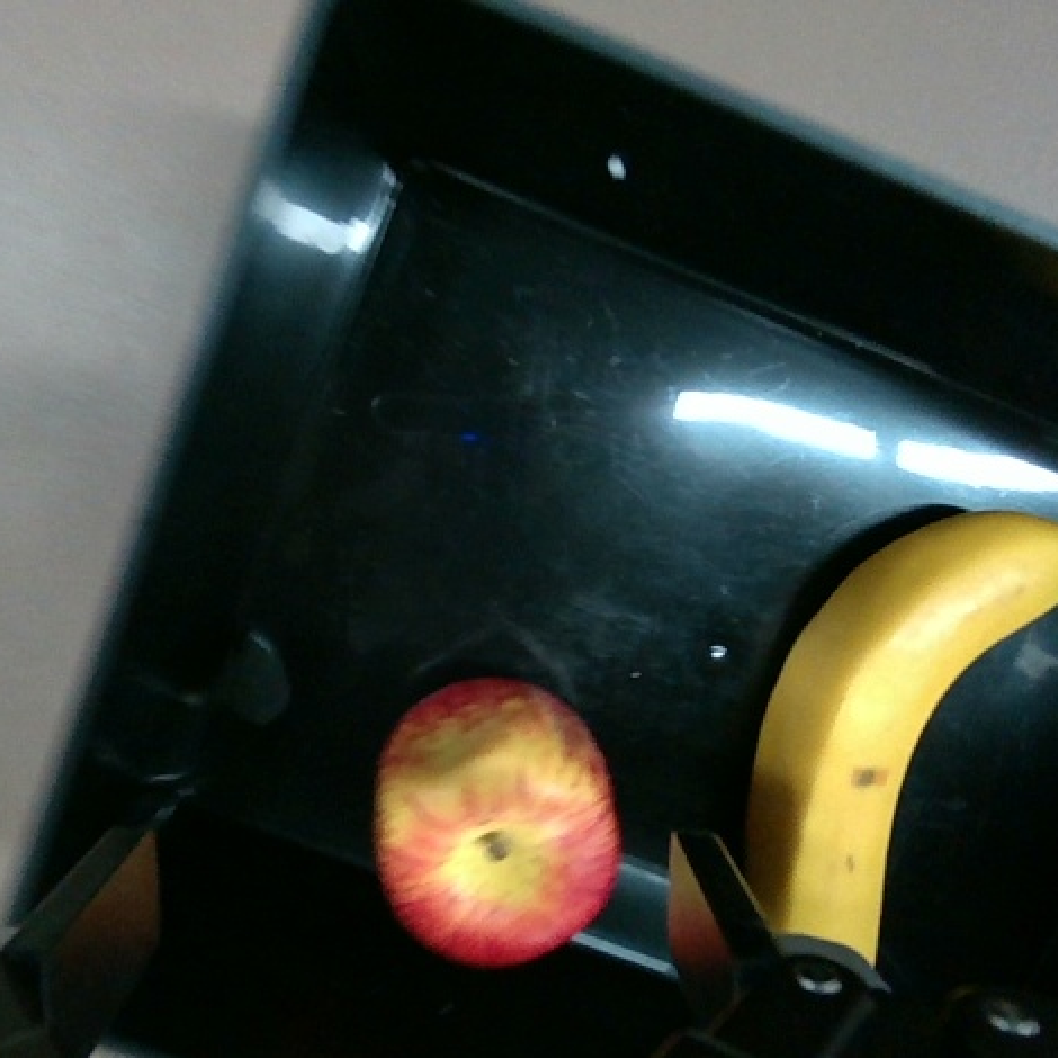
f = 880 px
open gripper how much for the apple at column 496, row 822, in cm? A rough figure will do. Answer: ~6 cm
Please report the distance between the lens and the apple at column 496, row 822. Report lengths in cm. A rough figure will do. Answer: ~22 cm
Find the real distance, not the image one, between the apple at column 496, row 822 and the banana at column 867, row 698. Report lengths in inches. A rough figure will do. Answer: ~4 in
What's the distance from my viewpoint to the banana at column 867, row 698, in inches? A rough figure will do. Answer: ~10 in
